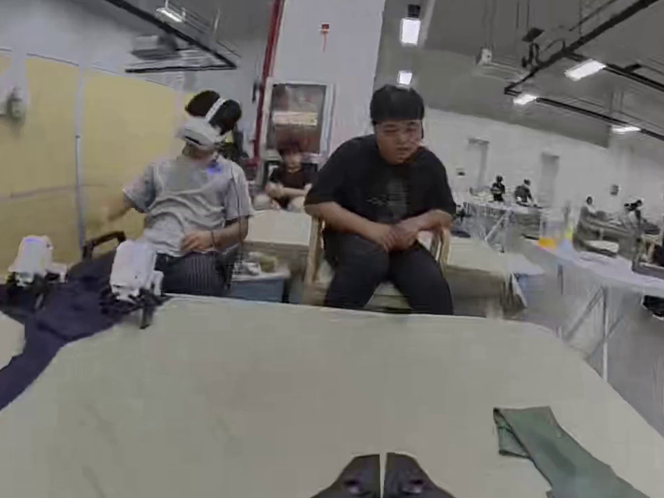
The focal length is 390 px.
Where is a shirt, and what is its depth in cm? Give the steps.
Location: (381, 191)
Edges: (324, 165), (453, 198)
Span in the image = sqrt((453 - 324)^2 + (198 - 165)^2) = 133 px
Actual span ≈ 54.6 cm
Distance = focal length * actual span / span in the image = 390 * 54.6 / 133 = 160.1 cm
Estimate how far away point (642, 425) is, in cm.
64.3
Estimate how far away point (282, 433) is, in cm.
57.2
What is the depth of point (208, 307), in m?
1.020
